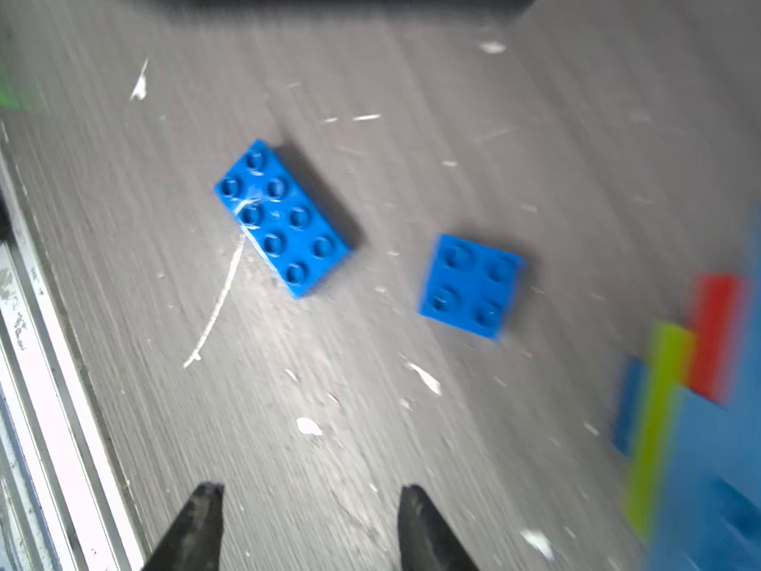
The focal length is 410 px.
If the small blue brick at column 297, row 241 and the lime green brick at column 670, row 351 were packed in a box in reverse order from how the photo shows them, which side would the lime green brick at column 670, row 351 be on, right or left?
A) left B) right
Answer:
A
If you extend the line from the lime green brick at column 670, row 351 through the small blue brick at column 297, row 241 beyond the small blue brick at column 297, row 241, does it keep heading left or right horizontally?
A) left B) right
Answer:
A
